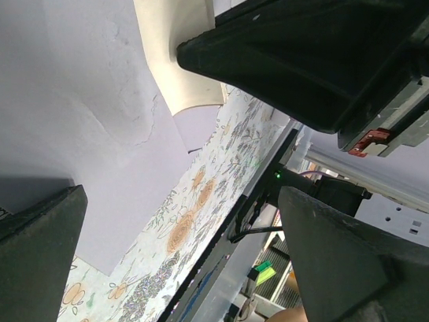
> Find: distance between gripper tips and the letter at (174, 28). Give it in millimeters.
73 mm
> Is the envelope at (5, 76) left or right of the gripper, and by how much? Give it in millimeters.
51 mm left
